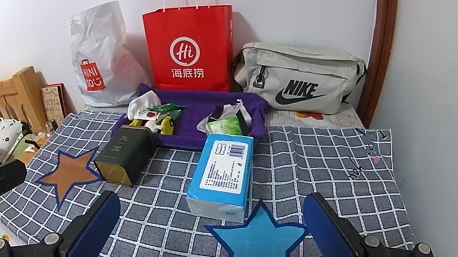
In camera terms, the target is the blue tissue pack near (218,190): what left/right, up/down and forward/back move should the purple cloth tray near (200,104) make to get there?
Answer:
right 4.3 centimeters; down 16.6 centimeters; back 30.2 centimeters
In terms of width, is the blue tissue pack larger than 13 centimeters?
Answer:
no
